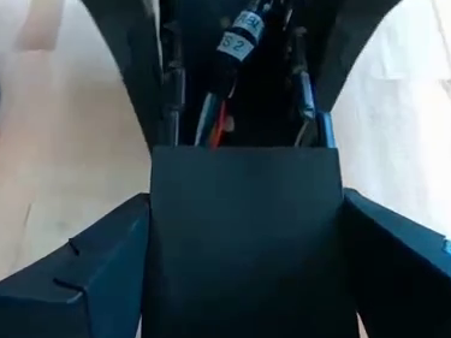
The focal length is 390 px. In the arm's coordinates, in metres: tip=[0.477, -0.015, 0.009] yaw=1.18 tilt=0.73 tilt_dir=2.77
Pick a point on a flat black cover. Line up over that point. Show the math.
Flat black cover: pixel (244, 279)
Where the gripper would land: (257, 214)
Gap right in the image ≈ -0.004 m
Gap up in the image ≈ -0.018 m
Image right, in the arm's axes = (cos(yaw), sin(yaw)) = (cos(1.18), sin(1.18)) = (0.381, 0.925)
Image up, in the arm's axes = (-sin(yaw), cos(yaw)) = (-0.925, 0.381)
Move = gap right × image right + gap up × image up = -0.004 × (0.381, 0.925) + (-0.018) × (-0.925, 0.381) = (0.015, -0.011) m
Target = tip + move = (0.477, -0.015) + (0.015, -0.011) = (0.492, -0.026) m
Distance to move = √(0.015² + (-0.011)²) = 0.019 m
Lined up before the move (within 0.02 m)? 0.019 < 0.02, so yes
